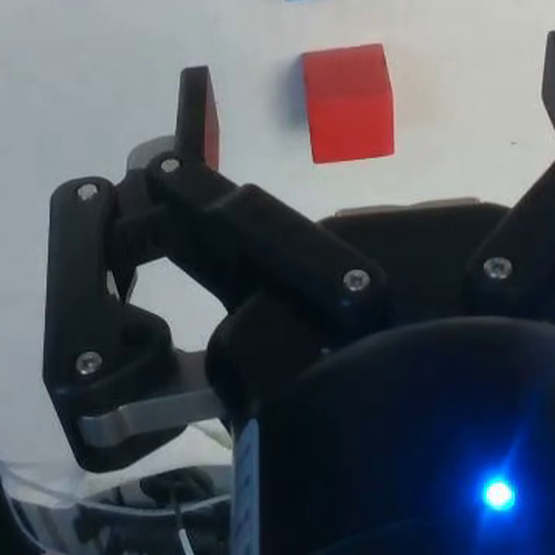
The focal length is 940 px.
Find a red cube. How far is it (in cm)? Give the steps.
Pixel: (348, 86)
Opposite edges: (343, 49), (355, 158)
Size in pixels = √((355 - 343)² + (158 - 49)²) = 110 px
Actual size ≈ 6.6 cm
Depth = focal length × actual size / size in pixels = 940 × 6.6 / 110 = 56.4 cm
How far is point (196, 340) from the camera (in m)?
0.770
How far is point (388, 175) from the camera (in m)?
0.643
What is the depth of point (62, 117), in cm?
60.2
